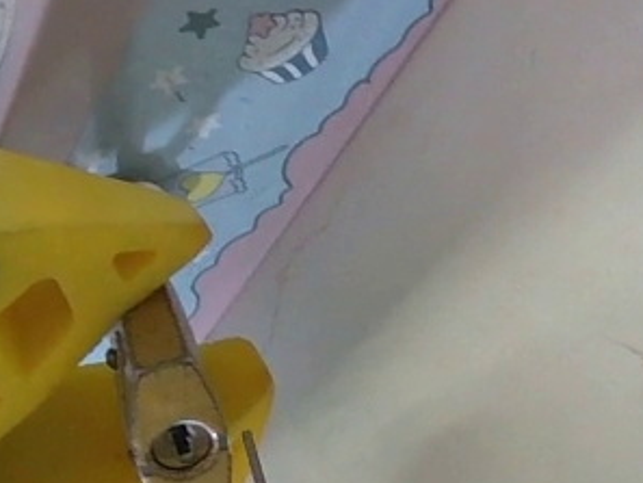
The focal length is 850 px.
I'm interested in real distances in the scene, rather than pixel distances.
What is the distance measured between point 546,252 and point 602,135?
2.1cm

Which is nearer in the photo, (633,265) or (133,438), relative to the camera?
(133,438)

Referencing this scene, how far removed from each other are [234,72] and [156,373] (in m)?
0.067

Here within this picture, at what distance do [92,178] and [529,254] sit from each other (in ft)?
0.244

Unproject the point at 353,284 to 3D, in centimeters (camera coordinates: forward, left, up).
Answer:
(18.5, -0.7, -0.9)

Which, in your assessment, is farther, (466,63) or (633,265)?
(466,63)

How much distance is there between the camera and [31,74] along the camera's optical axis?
0.144 m

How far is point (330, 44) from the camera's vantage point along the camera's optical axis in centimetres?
16.0

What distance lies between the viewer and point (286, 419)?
0.203 meters

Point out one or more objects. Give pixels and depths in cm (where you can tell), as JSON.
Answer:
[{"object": "small brass-gold padlock", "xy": [176, 421], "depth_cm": 11.1}, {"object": "thin silvery key", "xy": [260, 471]}, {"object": "pale blue cartoon-printed tin", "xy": [315, 14], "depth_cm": 15.4}]

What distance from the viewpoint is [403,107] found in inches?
6.91

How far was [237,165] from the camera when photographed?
17.9 cm

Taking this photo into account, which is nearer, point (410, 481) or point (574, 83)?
point (574, 83)

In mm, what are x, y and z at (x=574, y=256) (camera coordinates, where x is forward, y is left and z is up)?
(140, -41, -3)

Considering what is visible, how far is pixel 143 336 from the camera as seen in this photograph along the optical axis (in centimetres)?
11.5

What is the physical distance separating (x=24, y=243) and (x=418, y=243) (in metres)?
0.088

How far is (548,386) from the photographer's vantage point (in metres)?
0.143

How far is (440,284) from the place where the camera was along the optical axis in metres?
0.164
